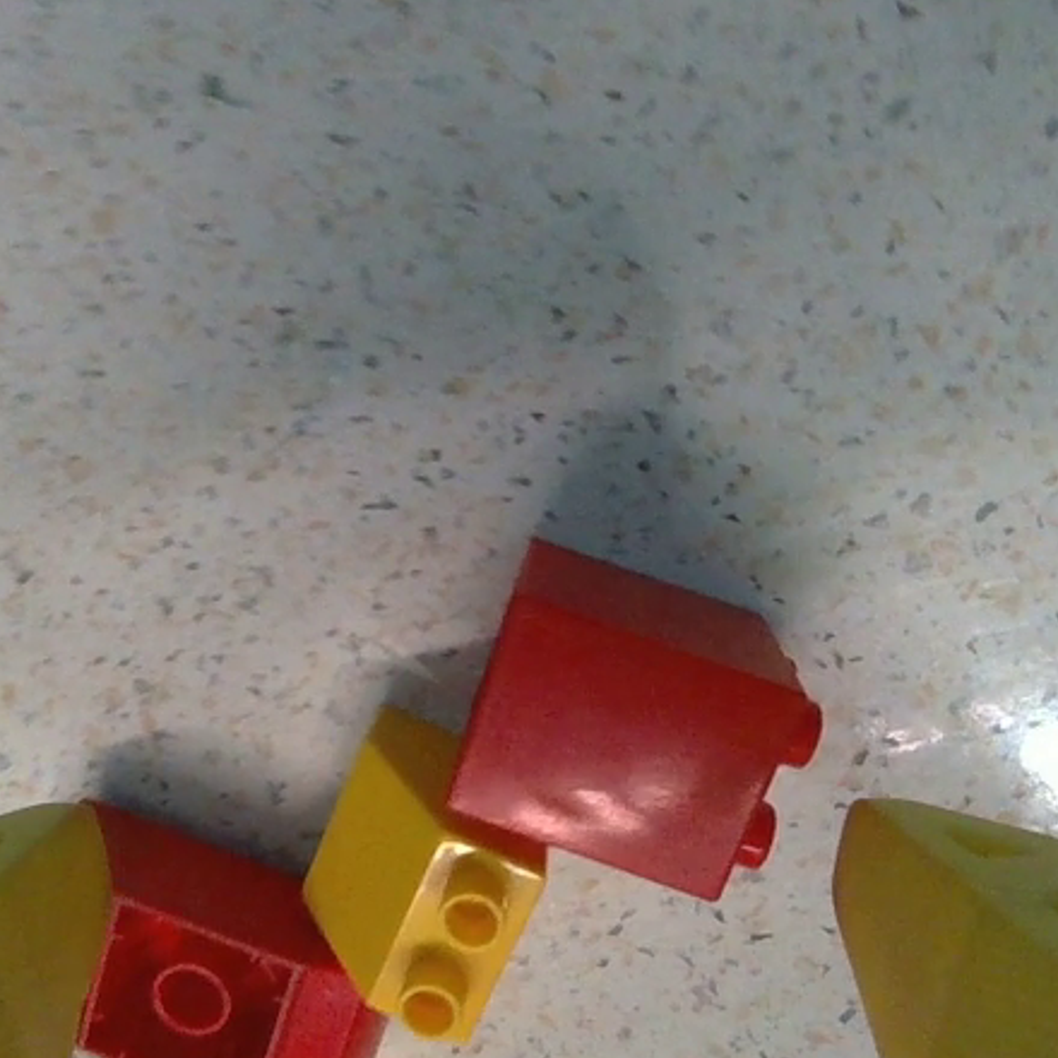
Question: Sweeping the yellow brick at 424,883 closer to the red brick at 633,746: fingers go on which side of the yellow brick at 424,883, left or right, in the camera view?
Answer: left

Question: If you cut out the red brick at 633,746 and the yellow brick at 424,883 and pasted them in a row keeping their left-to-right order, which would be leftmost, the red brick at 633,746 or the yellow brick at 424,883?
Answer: the yellow brick

